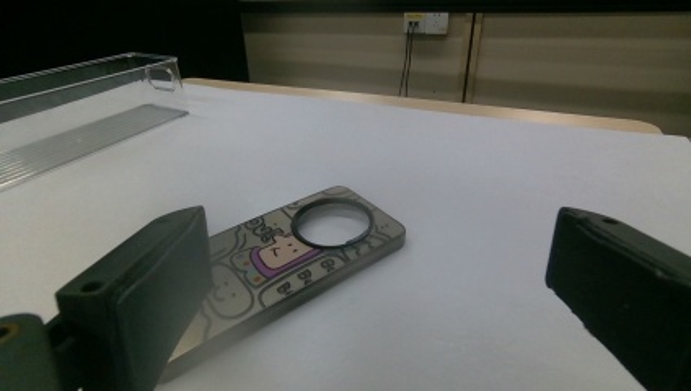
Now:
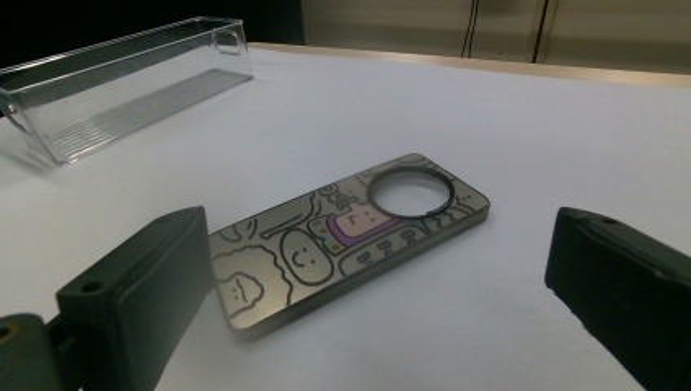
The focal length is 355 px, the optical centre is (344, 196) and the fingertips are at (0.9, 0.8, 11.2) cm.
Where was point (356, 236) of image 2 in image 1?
[278, 268]
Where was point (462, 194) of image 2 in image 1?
[380, 223]
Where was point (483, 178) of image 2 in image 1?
[403, 208]
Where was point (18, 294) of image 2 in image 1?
out of view
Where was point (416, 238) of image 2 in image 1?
[335, 267]
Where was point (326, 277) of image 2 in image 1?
[246, 310]
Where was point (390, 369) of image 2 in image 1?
out of view
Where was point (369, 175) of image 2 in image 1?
[294, 207]
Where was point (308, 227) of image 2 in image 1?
[231, 261]
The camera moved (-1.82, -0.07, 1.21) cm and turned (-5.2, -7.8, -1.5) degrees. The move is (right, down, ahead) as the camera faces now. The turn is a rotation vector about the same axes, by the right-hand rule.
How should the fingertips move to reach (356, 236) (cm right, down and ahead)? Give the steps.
Same point in image 1: (278, 268)
Lens distortion: small
Corrected for the turn = (278, 268) rotated by (5.2, 7.8, 1.5) degrees = (326, 233)
Parallax in x = 326 − 356 = -30 px
Pixels from centre = 326 − 344 = -18 px
Depth = (focal length × move right − pixels from centre × move ahead) / parallax = (355 × (-1.82) − (-18) × 1.21) / (-30) = (-646.1 − (-21.78)) / (-30) = -624.32 / (-30) = 20.8 cm
Right of the camera = (x − centre x) × depth / focal length = (356 − 344) × 20.8 / 355 = 0.7 cm
Down from the camera = (y − centre y) × depth / focal length = (236 − 196) × 20.8 / 355 = 2.3 cm
From the fingertips = (right, down, depth) − fingertips = (0.7, 2.3, 20.8) − (0.9, 0.8, 11.2) = (-0.2, 1.5, 9.6) cm
Would the fingertips close on that exact spot? no
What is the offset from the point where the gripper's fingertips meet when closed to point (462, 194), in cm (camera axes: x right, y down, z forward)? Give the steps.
Same point in image 1: (380, 223)
Lens distortion: small
Corrected for the turn = (380, 223) rotated by (5.2, 7.8, 1.5) degrees = (429, 193)
Parallax in x = 429 − 462 = -33 px
Pixels from centre = 429 − 344 = 85 px
Depth = (focal length × move right − pixels from centre × move ahead) / parallax = (355 × (-1.82) − 85 × 1.21) / (-33) = (-646.1 − 102.85) / (-33) = -748.95 / (-33) = 22.7 cm
Right of the camera = (x − centre x) × depth / focal length = (462 − 344) × 22.7 / 355 = 7.5 cm
Down from the camera = (y − centre y) × depth / focal length = (194 − 196) × 22.7 / 355 = -0.1 cm
From the fingertips = (right, down, depth) − fingertips = (7.5, -0.1, 22.7) − (0.9, 0.8, 11.2) = (6.6, -0.9, 11.5) cm
Would the fingertips close on that exact spot? no
